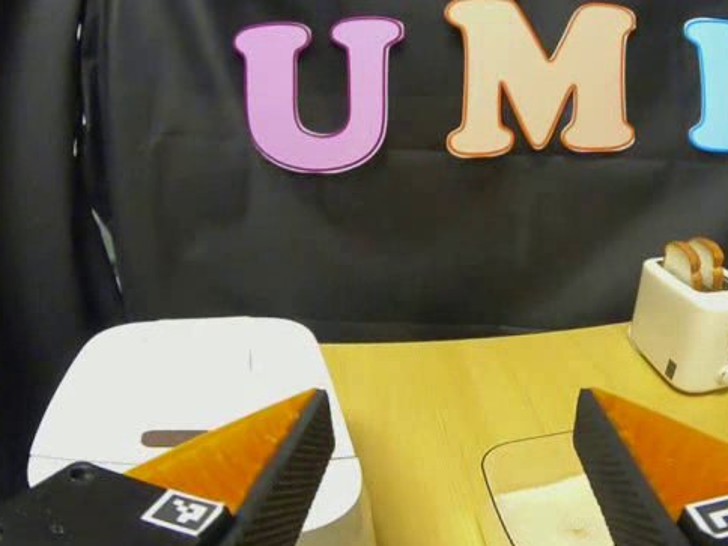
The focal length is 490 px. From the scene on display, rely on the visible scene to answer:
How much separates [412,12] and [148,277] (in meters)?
0.693

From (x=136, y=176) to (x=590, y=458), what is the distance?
0.828 metres

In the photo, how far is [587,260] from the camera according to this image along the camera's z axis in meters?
0.782

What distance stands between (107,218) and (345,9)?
1.940ft

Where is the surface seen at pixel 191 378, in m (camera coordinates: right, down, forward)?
(-0.174, 0.124, 0.453)

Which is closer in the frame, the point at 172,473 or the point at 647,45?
the point at 172,473

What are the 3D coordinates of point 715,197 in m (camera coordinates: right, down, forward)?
(0.592, -0.123, 0.649)

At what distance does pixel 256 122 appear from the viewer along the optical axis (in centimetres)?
76.2

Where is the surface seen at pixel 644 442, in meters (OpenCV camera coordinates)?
(0.067, 0.053, 0.101)

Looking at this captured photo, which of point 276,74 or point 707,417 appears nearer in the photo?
point 707,417

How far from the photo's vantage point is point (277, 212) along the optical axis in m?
0.810

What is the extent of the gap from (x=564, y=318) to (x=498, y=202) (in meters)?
0.283

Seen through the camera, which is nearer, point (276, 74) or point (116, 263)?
point (276, 74)

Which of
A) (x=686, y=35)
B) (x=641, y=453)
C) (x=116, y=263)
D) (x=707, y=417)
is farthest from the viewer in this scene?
(x=116, y=263)

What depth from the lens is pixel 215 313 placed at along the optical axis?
86.3 cm

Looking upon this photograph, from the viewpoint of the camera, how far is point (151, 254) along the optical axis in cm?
81.3

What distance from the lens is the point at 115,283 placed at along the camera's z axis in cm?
83.9

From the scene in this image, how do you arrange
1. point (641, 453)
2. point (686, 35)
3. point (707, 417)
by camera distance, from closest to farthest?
point (641, 453)
point (707, 417)
point (686, 35)

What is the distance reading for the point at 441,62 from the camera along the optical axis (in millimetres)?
679

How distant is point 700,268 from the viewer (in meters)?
0.485

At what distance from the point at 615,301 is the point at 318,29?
760mm

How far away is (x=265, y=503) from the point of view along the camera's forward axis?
93mm

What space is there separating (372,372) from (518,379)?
213mm
